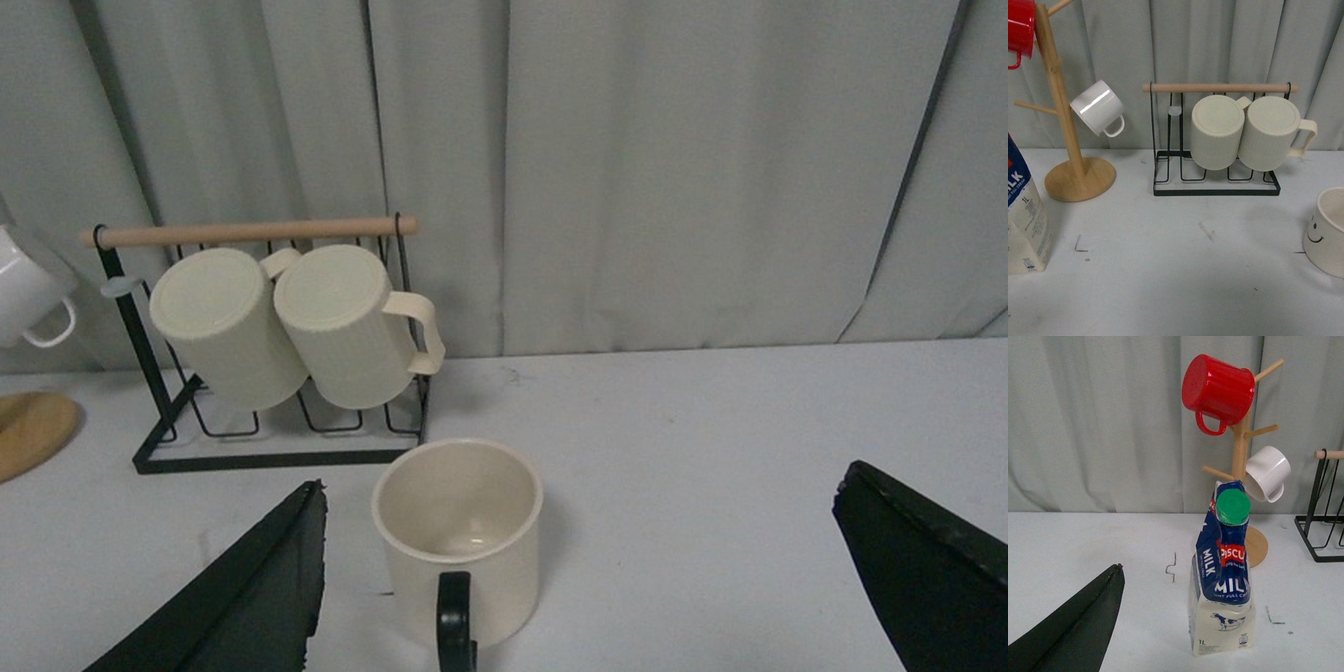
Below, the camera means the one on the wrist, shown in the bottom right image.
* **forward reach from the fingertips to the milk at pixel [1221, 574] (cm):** 12
